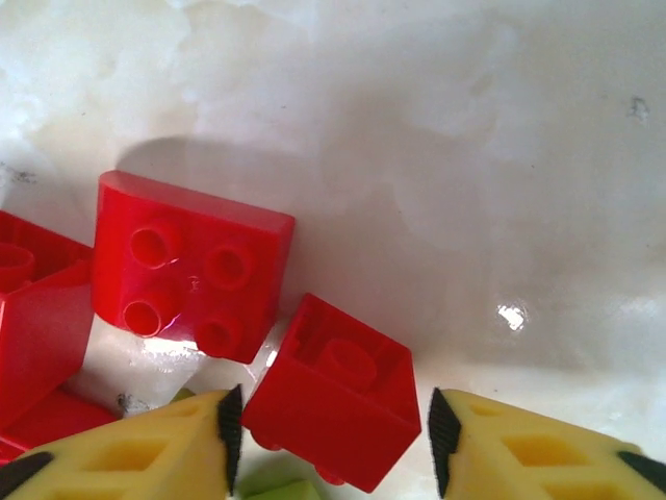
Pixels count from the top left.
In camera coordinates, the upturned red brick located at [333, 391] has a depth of 8.2 cm.
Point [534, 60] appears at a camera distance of 8.6 cm.
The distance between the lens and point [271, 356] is 11.3 cm.
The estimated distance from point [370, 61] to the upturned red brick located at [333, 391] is 7.0 cm.
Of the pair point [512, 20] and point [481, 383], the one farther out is point [481, 383].
